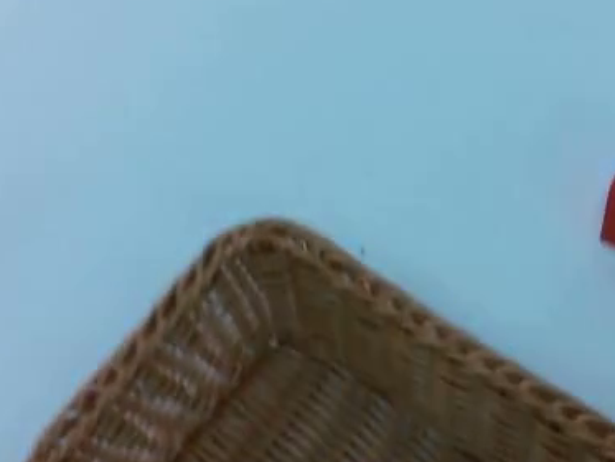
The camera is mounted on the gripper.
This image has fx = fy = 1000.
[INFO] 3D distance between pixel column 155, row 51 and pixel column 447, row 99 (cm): 17.7
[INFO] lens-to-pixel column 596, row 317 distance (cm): 47.8
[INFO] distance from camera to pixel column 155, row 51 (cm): 60.6
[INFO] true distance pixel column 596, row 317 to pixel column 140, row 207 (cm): 24.5
